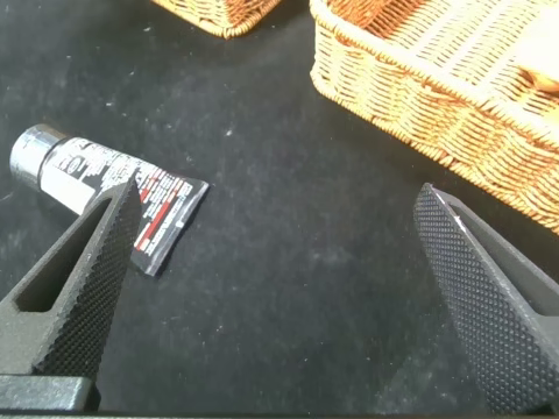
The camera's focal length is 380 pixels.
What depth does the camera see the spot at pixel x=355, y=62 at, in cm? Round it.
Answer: 25 cm
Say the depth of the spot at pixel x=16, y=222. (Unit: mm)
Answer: 276 mm
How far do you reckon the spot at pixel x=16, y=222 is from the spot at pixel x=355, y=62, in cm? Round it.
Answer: 28 cm
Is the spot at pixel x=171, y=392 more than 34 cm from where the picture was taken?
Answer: no
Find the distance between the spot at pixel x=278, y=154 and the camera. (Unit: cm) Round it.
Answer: 28 cm
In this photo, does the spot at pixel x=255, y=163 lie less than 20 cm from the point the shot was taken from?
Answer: no
